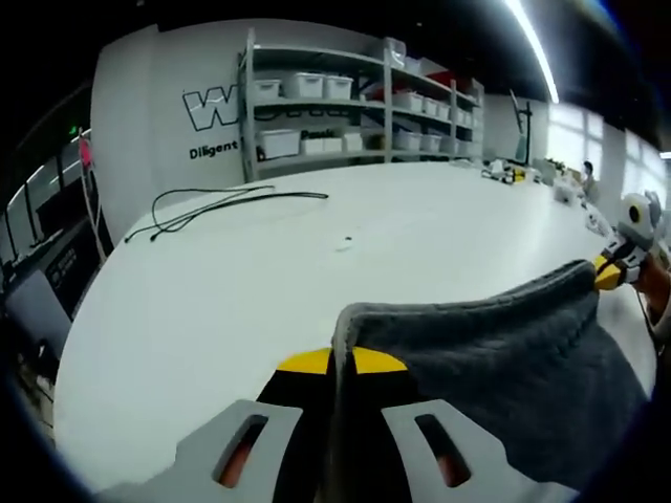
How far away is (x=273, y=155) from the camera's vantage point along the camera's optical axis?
6.452ft

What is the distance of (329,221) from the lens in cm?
39.3

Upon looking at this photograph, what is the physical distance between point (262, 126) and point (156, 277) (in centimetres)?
238.1

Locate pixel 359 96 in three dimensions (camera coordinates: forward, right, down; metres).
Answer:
(2.367, 0.256, -1.964)

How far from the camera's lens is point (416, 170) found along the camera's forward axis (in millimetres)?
887

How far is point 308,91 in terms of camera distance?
5.229 ft

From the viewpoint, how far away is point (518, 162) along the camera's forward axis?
132.5 centimetres

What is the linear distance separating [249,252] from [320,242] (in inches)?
4.15

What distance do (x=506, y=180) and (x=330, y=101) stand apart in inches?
64.53

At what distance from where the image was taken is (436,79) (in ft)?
9.719

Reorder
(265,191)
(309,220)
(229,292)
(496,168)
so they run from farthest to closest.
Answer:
1. (496,168)
2. (265,191)
3. (309,220)
4. (229,292)

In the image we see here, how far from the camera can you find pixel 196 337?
0.166m

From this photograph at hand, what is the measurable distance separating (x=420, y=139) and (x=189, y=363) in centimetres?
349.5

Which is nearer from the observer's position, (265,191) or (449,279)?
(449,279)

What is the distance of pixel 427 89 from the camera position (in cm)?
257.4

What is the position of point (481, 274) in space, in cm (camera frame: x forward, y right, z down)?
(24.0, 18.1, 3.0)

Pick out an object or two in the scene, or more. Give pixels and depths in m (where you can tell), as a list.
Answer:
- black cable [211, 204]
- white table [261, 274]: 0.257 m
- grey towel [504, 367]: 0.105 m

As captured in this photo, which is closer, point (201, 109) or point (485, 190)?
point (485, 190)
